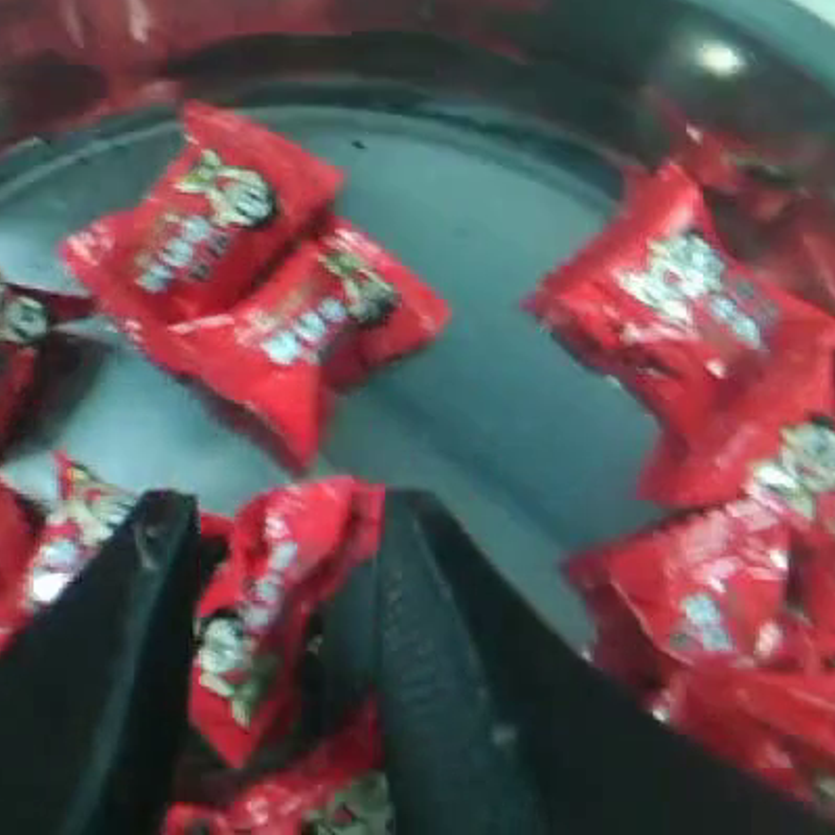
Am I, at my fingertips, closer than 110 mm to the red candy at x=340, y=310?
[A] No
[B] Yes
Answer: [B]
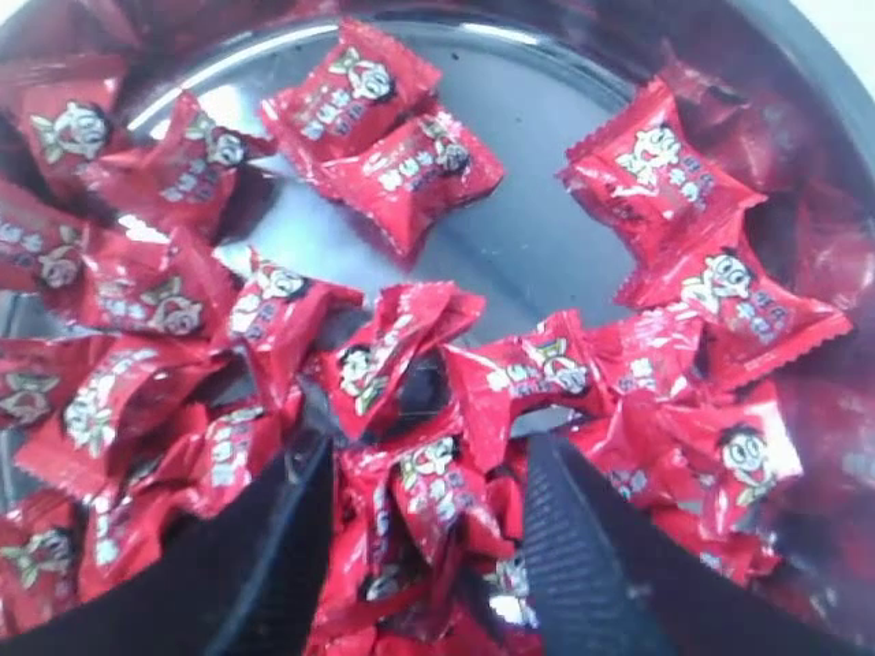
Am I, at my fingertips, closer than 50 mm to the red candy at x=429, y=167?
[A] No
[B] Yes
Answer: [A]
